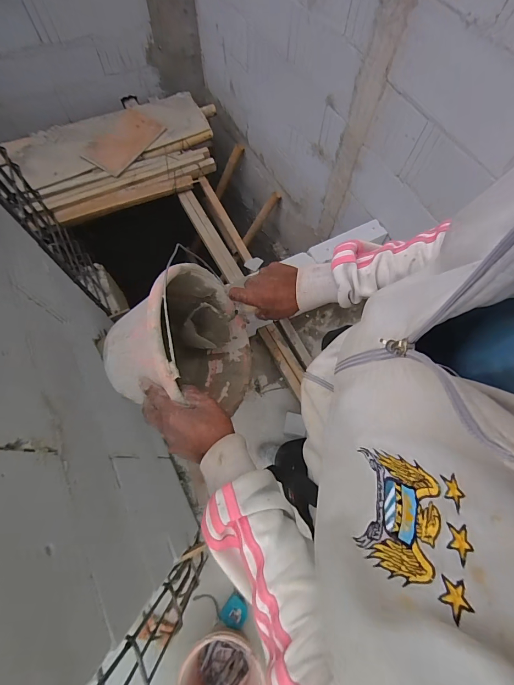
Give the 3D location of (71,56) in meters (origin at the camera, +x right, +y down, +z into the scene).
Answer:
(-0.853, -1.320, 1.404)

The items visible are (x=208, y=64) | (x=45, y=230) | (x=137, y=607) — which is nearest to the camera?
(x=137, y=607)

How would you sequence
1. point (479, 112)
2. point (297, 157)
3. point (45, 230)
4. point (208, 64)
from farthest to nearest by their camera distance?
point (208, 64) → point (297, 157) → point (45, 230) → point (479, 112)

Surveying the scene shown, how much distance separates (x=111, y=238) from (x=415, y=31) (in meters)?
1.416

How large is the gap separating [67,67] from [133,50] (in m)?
0.319

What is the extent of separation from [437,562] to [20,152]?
6.877ft

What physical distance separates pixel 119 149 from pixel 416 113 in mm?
1353

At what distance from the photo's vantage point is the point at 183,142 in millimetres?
1599

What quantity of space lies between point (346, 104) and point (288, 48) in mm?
346

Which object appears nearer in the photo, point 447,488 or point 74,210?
point 447,488

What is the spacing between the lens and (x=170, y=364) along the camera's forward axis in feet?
1.406

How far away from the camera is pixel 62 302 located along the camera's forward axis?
0.849 m

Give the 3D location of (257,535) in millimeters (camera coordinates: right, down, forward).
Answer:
(0, 184, 339)

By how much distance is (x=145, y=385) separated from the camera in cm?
46.2

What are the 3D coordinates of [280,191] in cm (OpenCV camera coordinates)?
(12.3, -82.6, 171.1)

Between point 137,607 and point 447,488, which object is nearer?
point 447,488

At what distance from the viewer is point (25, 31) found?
1.237m

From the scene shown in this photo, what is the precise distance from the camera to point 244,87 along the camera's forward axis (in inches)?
55.67

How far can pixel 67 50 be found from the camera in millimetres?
1373

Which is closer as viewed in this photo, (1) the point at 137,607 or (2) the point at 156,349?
(2) the point at 156,349

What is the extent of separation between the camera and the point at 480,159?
770mm

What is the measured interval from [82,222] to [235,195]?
1043 millimetres

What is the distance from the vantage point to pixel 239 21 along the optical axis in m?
1.251
